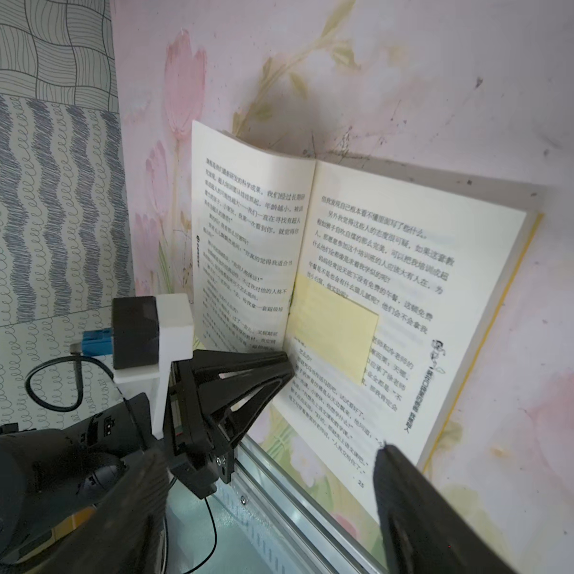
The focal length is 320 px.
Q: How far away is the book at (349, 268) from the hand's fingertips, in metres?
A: 0.15 metres
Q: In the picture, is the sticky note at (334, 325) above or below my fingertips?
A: above
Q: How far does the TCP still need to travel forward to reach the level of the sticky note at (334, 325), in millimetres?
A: 140 millimetres
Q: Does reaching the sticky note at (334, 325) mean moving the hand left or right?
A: right
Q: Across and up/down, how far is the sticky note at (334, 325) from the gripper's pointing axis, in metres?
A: 0.05 metres to the right; 0.05 metres down
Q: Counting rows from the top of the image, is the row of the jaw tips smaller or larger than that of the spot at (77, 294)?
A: larger
